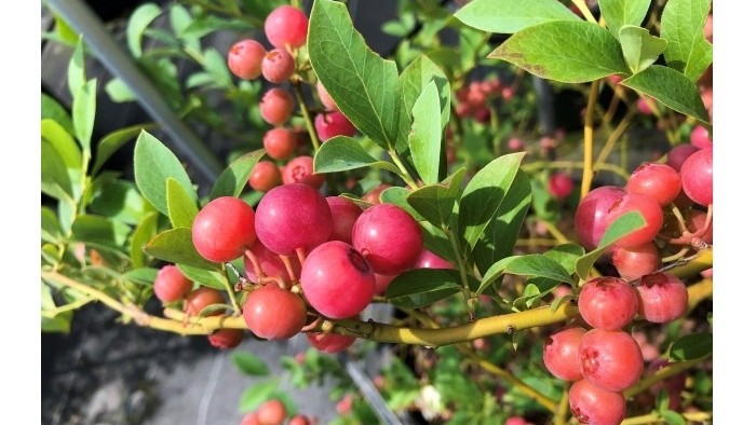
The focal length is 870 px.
What's the ripe pink blueberry near x=337, y=279's width?
Answer:
roughly 0.6 inches
The cluster of pink berries near x=302, y=259: how long?
Answer:
Best guess, 2.3 inches.
What's the camera depth reading for the green leaf near x=564, y=52?
Answer:
Estimated at 7.1 inches.
Straight-line distance, the cluster of pink berries near x=302, y=259 to the green leaf near x=564, y=52?
Answer:
2.7 inches
